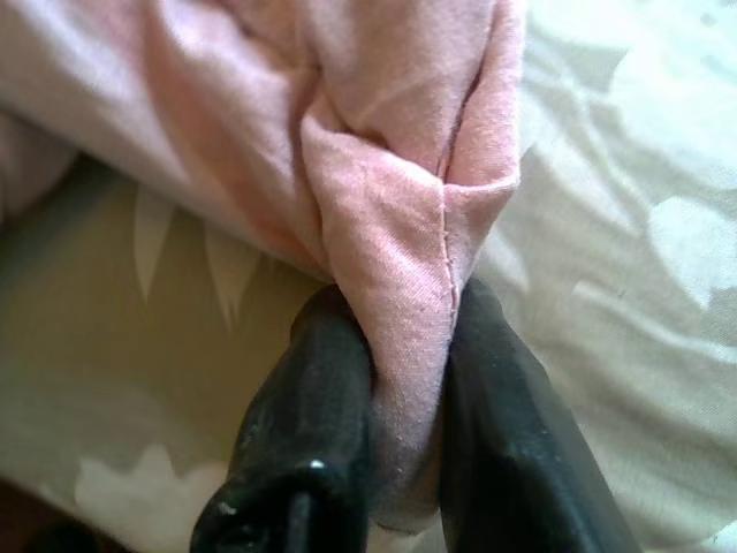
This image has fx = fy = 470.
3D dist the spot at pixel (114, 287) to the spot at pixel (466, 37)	3.8 inches
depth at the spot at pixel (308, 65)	3.2 inches
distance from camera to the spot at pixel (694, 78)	4.7 inches
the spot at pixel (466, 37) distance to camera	2.8 inches
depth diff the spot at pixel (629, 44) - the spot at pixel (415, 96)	2.0 inches
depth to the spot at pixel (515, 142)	2.9 inches
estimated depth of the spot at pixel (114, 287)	4.5 inches
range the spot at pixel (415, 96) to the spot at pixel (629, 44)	3.4 inches
